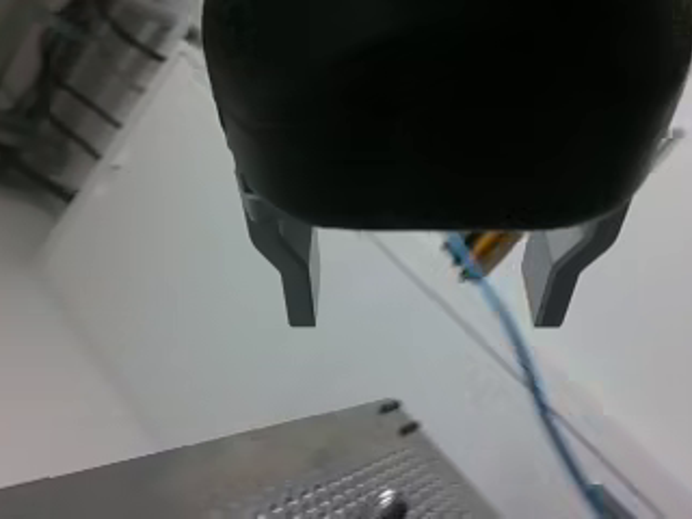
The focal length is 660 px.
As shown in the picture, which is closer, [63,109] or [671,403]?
[671,403]

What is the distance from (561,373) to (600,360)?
79 millimetres

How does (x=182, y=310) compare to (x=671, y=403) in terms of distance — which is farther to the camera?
(x=182, y=310)

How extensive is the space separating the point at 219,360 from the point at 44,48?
3.394 ft

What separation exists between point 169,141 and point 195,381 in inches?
21.01

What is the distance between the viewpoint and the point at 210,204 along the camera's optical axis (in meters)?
1.431

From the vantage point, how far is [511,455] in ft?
3.589

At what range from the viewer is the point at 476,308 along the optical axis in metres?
1.144

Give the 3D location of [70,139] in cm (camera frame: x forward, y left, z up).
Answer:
(191.2, 77.6, 33.7)

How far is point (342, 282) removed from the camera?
1.270 m

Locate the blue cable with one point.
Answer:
(517,347)

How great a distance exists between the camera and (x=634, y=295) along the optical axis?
1.238 metres

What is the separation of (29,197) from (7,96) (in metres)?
0.284

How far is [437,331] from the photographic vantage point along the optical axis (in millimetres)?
1172

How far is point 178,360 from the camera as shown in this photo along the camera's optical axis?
1.440m

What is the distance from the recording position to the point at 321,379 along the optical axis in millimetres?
1276

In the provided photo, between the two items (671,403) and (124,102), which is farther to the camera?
(124,102)

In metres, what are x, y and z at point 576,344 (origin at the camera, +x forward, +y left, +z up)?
(1.275, -0.455, -0.169)
